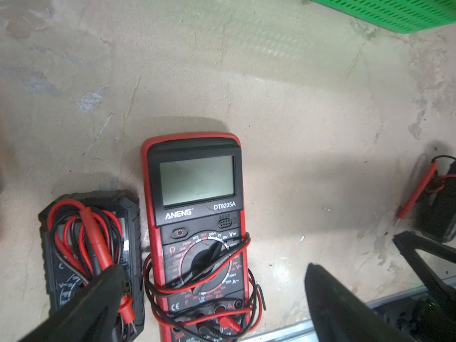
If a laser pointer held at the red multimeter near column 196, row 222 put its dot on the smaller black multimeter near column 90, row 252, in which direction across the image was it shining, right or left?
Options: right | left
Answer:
left
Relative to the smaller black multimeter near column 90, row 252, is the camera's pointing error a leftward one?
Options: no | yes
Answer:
no
